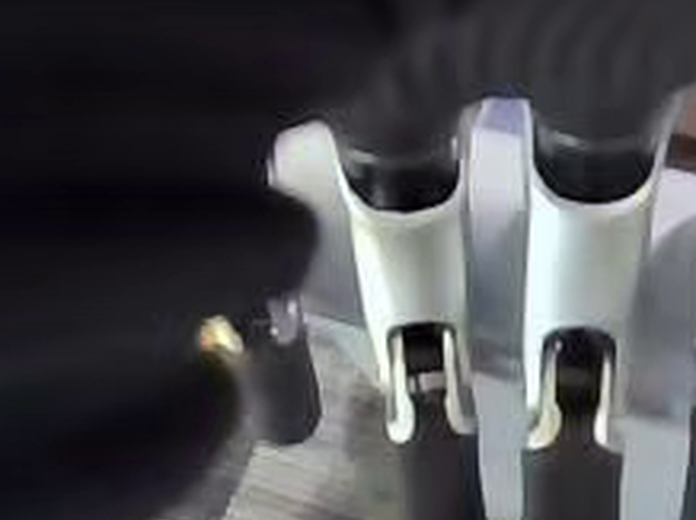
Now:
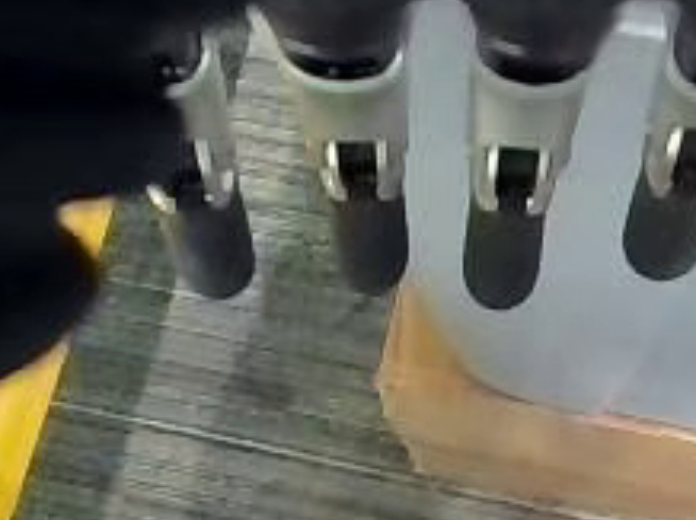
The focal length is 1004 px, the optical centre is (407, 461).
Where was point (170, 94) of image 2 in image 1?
on the gripper
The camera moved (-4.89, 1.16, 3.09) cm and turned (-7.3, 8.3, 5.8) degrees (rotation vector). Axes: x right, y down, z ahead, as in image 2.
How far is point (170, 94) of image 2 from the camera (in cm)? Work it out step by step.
Same point in image 1: it moves with the camera, so can't triangulate
Depth by eye: about 5.9 cm
